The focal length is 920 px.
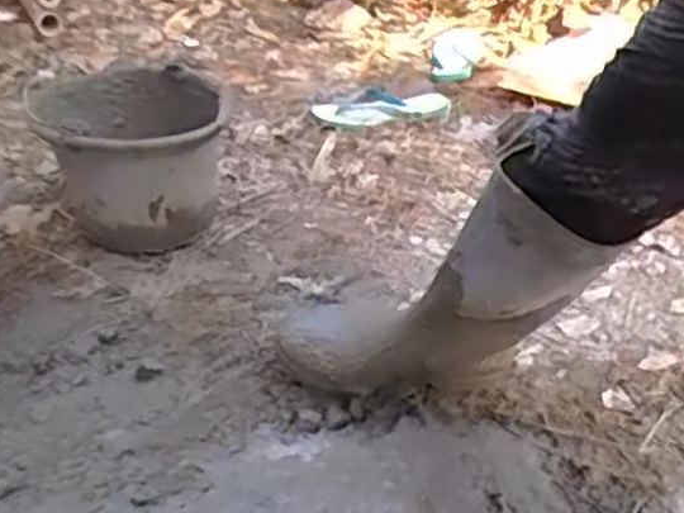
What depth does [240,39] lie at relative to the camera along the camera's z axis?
2.457 meters

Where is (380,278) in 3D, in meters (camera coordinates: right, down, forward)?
(0.055, 0.031, 1.306)

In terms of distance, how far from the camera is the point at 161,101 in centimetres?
142.0

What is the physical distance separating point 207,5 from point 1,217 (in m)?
1.372

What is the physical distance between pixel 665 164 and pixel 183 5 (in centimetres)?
223.2

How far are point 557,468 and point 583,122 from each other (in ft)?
1.323

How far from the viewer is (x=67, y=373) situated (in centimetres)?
117.2

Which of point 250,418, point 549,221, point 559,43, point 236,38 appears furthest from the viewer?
point 236,38

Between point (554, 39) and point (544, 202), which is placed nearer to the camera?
point (544, 202)

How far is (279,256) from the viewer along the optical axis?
4.590 feet

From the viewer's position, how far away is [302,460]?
1001 mm

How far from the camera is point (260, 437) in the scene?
1033mm

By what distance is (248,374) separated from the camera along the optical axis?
1119 millimetres

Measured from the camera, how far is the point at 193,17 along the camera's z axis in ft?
8.639

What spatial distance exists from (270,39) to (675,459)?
5.819ft

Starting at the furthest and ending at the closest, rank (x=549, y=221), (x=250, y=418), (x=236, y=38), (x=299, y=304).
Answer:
(x=236, y=38), (x=299, y=304), (x=250, y=418), (x=549, y=221)

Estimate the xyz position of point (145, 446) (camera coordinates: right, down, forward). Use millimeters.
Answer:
(-222, 215, 1042)

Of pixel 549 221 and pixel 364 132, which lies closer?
pixel 549 221

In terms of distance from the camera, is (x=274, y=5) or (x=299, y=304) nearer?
(x=299, y=304)

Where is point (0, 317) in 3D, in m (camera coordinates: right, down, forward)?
(-0.468, 0.084, 1.279)

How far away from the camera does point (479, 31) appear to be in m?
2.253

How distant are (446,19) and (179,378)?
4.924ft

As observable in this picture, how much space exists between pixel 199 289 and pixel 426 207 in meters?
0.416
